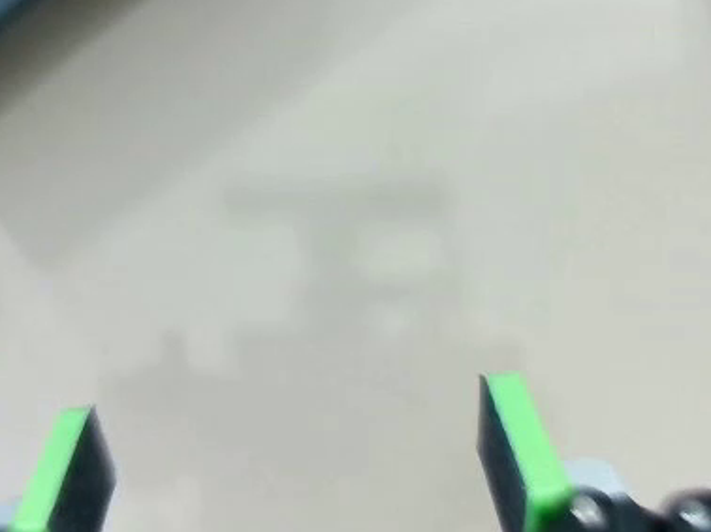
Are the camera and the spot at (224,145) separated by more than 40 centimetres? no
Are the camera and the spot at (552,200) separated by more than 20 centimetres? yes
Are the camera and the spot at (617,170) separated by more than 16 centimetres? yes
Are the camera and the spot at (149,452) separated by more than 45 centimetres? no
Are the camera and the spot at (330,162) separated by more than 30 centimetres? no
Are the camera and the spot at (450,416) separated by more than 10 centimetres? yes
